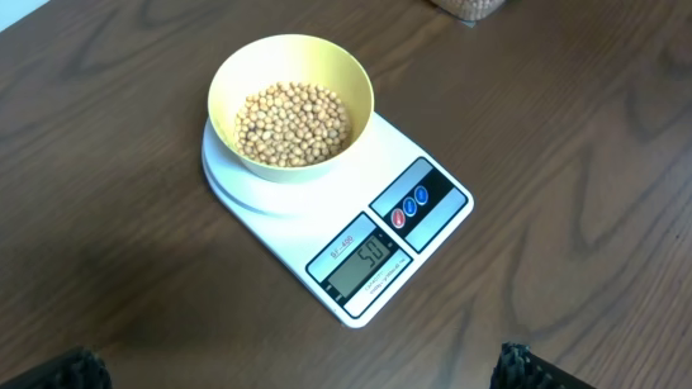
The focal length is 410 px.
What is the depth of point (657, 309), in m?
0.32
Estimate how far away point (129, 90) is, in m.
0.40
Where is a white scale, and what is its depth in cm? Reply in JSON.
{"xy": [354, 227], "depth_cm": 32.3}
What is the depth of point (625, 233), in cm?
34.3
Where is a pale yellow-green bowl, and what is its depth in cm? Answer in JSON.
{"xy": [287, 57], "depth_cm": 32.6}
